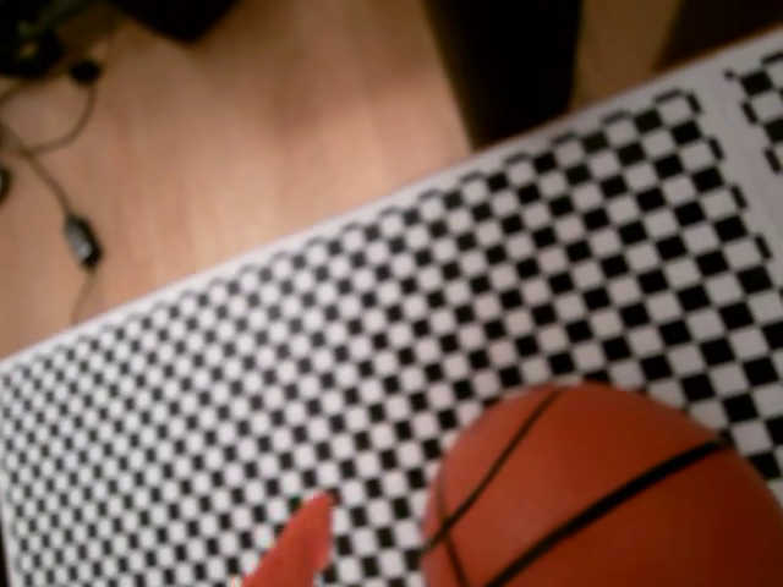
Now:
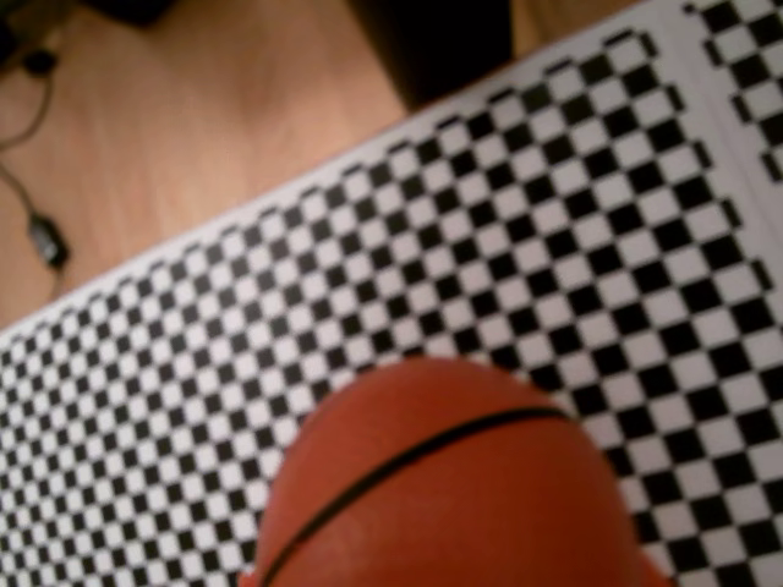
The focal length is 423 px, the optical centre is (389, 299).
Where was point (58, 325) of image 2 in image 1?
[152, 318]
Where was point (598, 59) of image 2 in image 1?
[650, 113]
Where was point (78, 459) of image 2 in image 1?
[163, 438]
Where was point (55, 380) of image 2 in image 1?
[146, 367]
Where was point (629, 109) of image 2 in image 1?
[676, 157]
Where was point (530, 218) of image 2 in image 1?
[586, 244]
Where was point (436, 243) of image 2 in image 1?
[501, 262]
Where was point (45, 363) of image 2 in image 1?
[137, 351]
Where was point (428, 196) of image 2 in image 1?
[496, 221]
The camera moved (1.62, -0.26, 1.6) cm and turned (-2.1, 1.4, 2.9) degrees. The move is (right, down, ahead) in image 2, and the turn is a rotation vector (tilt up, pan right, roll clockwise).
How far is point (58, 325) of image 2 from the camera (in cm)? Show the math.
Same point in image 1: (152, 318)
Lens distortion: small
Corrected for the turn = (152, 318) rotated by (2.1, -1.4, -2.9) degrees = (139, 315)
Shift in x = 139 - 58 = 81 px
Pixels from centre = 139 - 389 = -250 px
Depth = (focal length * move right - pixels from centre * move ahead) / shift = (423 * 1.62 - (-250) * 1.6) / 81 = (685.26 - (-400)) / 81 = 1085.26 / 81 = 13.4 cm
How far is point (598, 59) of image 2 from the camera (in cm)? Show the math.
Same point in image 1: (650, 113)
Lens distortion: small
Corrected for the turn = (650, 113) rotated by (2.1, -1.4, -2.9) degrees = (630, 84)
Shift in x = 630 - 598 = 32 px
Pixels from centre = 630 - 389 = 241 px
Depth = (focal length * move right - pixels from centre * move ahead) / shift = (423 * 1.62 - 241 * 1.6) / 32 = (685.26 - 385.6) / 32 = 299.66 / 32 = 9.4 cm
